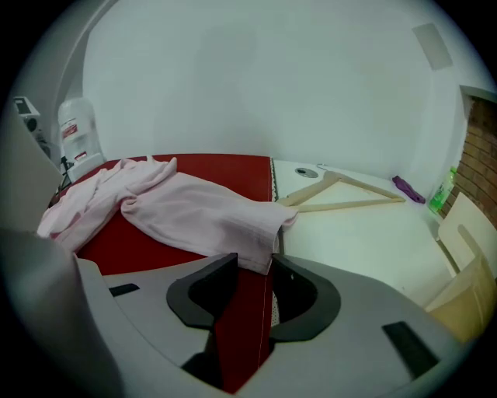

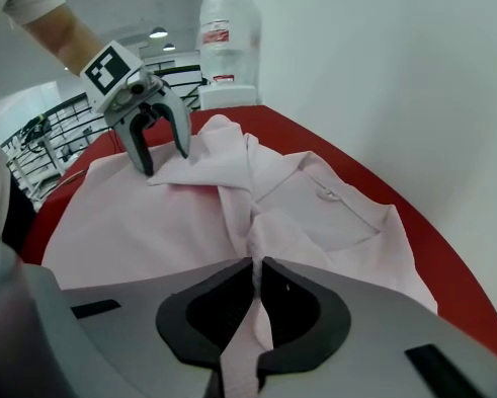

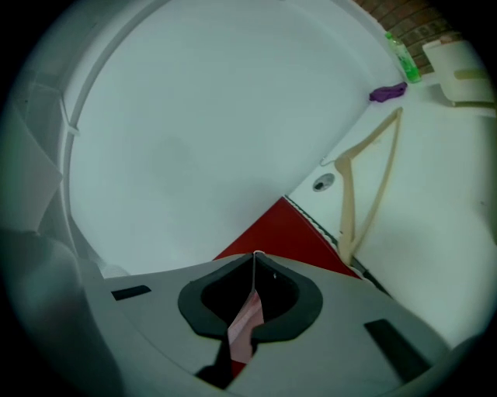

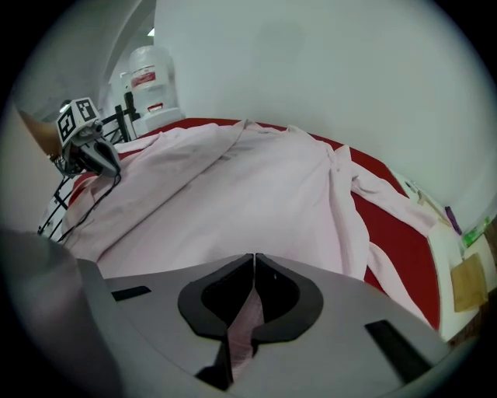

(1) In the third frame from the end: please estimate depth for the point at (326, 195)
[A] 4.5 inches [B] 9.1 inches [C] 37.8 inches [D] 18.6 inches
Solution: B
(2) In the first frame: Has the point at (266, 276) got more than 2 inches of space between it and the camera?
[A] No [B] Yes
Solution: B
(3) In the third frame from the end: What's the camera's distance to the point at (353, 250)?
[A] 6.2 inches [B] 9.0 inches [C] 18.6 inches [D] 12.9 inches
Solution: A
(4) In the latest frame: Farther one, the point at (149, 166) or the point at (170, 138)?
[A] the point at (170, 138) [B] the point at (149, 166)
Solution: A
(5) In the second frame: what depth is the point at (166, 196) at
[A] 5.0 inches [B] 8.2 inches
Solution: B
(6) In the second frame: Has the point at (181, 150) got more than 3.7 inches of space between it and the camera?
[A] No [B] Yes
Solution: B
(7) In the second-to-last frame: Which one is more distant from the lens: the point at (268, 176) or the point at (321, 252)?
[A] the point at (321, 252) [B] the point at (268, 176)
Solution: B
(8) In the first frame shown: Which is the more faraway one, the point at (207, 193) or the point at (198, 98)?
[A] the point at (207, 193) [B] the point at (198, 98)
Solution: B
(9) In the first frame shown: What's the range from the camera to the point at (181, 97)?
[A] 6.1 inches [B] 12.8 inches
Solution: B
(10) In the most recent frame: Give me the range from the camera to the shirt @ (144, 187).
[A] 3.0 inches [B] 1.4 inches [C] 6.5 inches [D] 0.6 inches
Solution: C
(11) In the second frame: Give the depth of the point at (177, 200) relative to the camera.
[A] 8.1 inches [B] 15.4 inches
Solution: A
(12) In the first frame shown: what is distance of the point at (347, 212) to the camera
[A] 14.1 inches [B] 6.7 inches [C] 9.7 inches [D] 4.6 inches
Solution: B
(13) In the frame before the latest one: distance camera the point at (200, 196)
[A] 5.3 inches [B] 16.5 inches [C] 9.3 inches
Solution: B
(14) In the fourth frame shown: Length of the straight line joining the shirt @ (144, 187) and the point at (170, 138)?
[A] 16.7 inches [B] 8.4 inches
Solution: B
